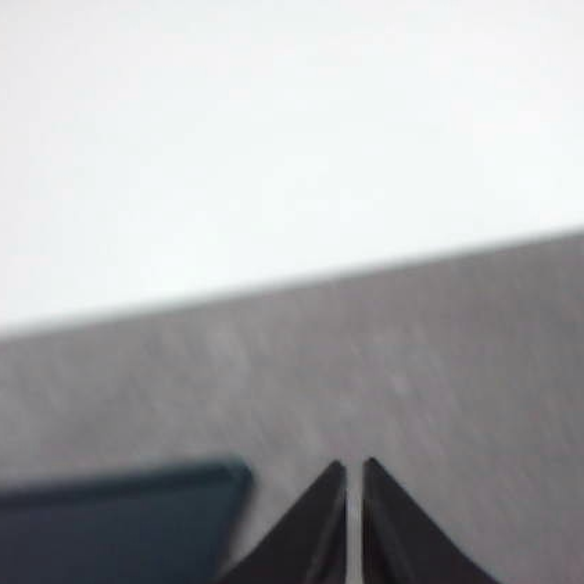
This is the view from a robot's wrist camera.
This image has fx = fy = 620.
Q1. How distant is the black tray near (75, 556) from the gripper fingertips, in centimeters? Roughly is fine. Use a full sentence.
A1. Distance from the claw tips to the black tray near (75, 556) is estimated at 32 centimeters.

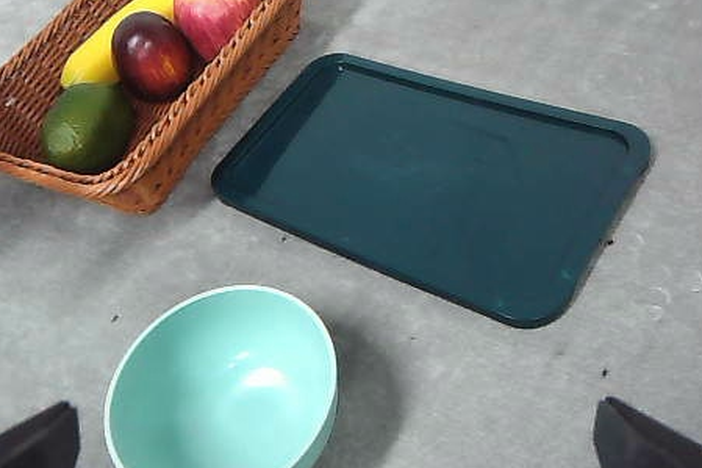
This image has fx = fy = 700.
Q2. How distant is the green bowl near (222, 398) from the gripper fingertips, in centimeters? Roughly is fine. Use a full sentence.
A2. Distance from the claw tips to the green bowl is estimated at 29 centimeters.

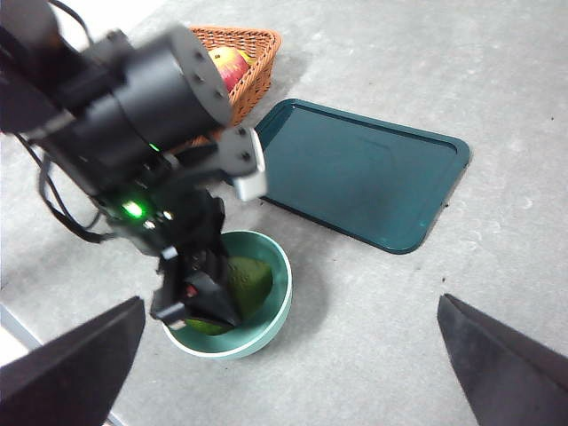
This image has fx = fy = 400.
Q3. How distant is the avocado from the gripper fingertips, in centimeters? Roughly is fine. Use a full sentence.
A3. Distance from the claw tips to the avocado is estimated at 22 centimeters.

